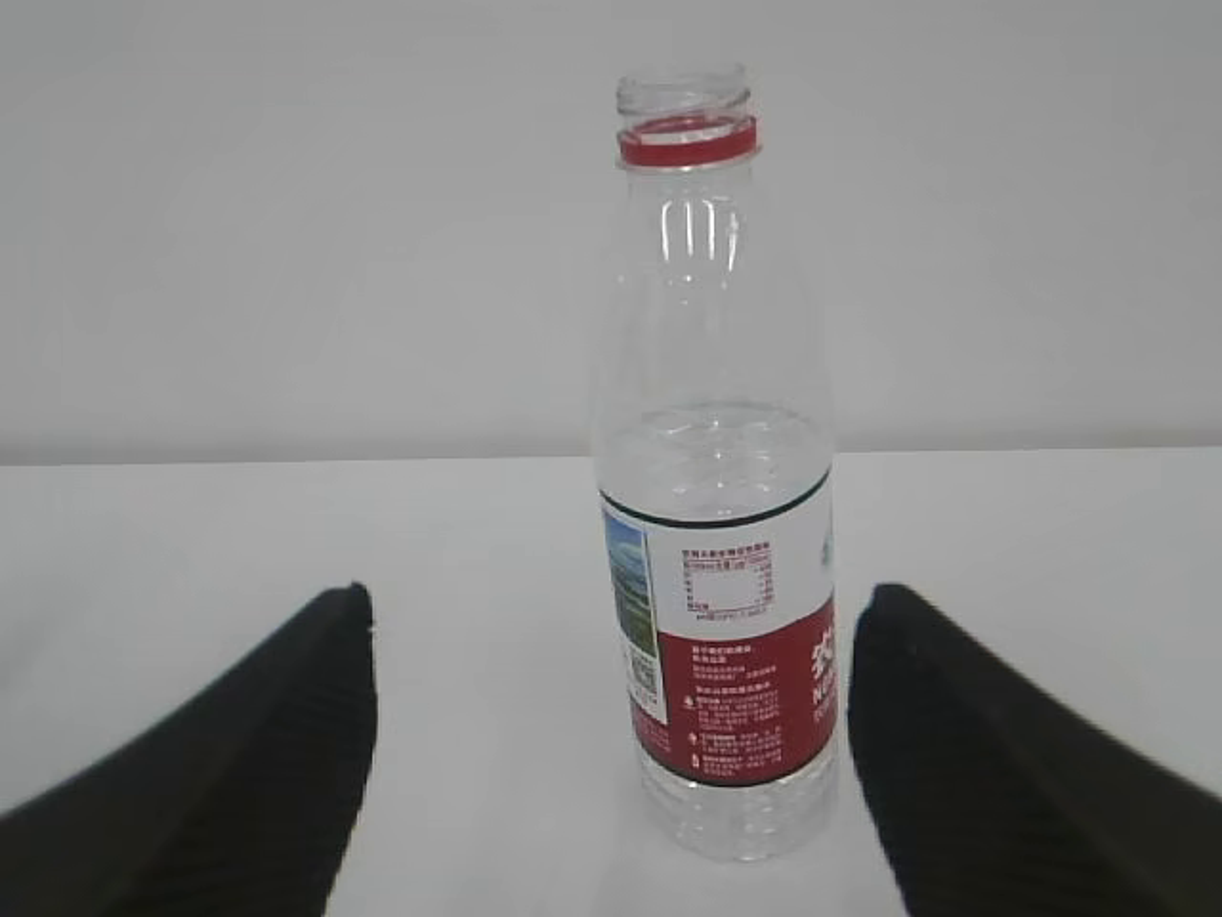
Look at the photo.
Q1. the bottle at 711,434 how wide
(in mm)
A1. About 57 mm

